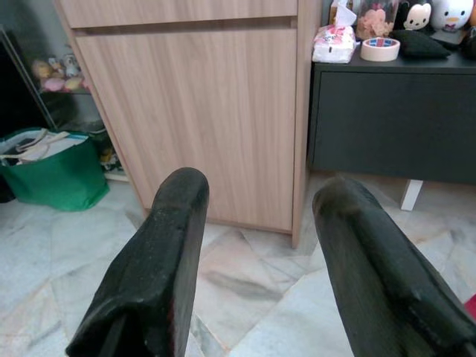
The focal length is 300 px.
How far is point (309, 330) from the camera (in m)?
0.772
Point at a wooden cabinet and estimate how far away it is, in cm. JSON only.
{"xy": [201, 112], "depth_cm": 74.3}
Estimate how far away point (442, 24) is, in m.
0.859
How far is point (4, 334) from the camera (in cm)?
84.0
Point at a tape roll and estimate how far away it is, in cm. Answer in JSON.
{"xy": [379, 50], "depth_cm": 73.1}
